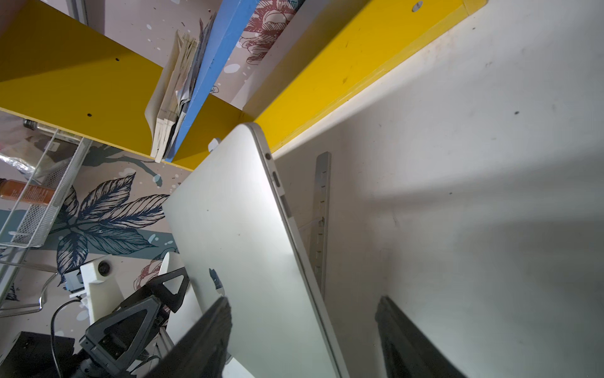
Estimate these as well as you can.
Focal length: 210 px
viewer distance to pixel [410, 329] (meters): 0.07
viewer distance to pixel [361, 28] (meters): 0.26
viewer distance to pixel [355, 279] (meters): 0.19
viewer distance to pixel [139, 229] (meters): 0.70
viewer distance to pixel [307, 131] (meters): 0.31
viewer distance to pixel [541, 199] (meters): 0.11
